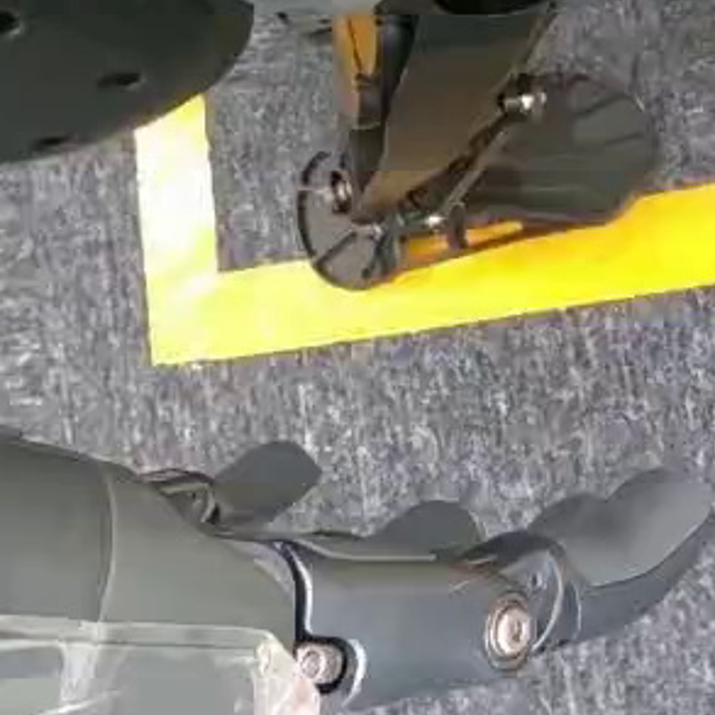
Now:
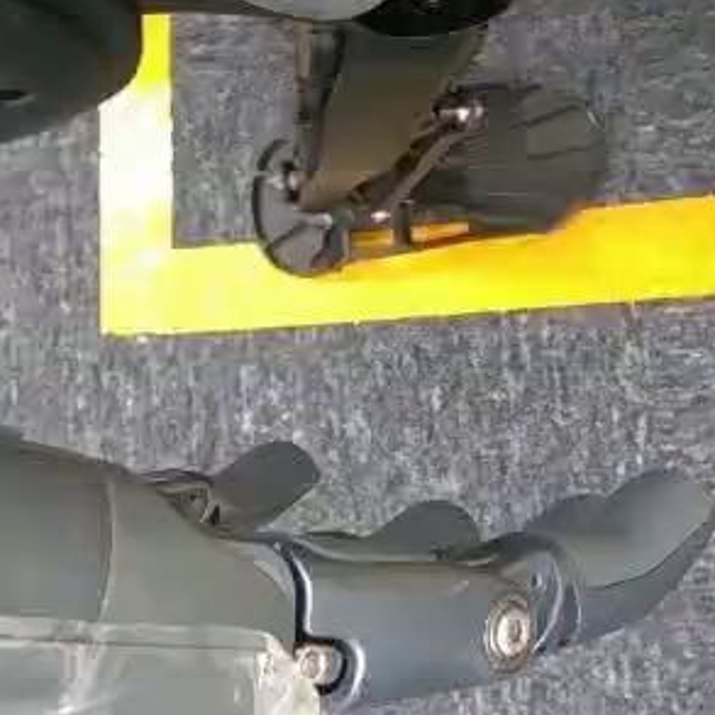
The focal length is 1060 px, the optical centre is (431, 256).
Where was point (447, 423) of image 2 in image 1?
[516, 427]
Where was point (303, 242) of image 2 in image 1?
[354, 255]
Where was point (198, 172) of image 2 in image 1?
[239, 192]
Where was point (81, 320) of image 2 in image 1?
[131, 353]
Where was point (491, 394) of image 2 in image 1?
[558, 393]
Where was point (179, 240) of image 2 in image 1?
[225, 263]
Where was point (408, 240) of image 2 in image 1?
[462, 243]
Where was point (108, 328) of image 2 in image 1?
[159, 358]
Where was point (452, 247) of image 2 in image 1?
[507, 247]
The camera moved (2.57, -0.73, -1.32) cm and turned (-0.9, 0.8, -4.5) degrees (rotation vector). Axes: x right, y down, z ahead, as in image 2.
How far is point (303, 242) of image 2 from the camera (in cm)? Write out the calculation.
In image 1: (354, 255)
Lens distortion: small
With the camera's turn undone = (354, 255) rotated by (0.9, -0.8, 4.5) degrees = (340, 232)
Parallax in x = 340 − 303 = 37 px
Pixels from centre = 340 − 431 = -91 px
Depth = (focal length × move right − pixels from centre × move ahead) ÷ parallax = (1060 × 2.57 − (-91) × (-1.32)) ÷ 37 = (2724.2 − 120.12) ÷ 37 = 2604.08 ÷ 37 = 70.4 cm
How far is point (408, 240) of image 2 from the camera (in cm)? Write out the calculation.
In image 1: (462, 243)
Lens distortion: small
With the camera's turn undone = (462, 243) rotated by (0.9, -0.8, 4.5) degrees = (449, 228)
Parallax in x = 449 − 408 = 41 px
Pixels from centre = 449 − 431 = 18 px
Depth = (focal length × move right − pixels from centre × move ahead) ÷ parallax = (1060 × 2.57 − 18 × (-1.32)) ÷ 41 = (2724.2 − (-23.76)) ÷ 41 = 2747.96 ÷ 41 = 67.0 cm
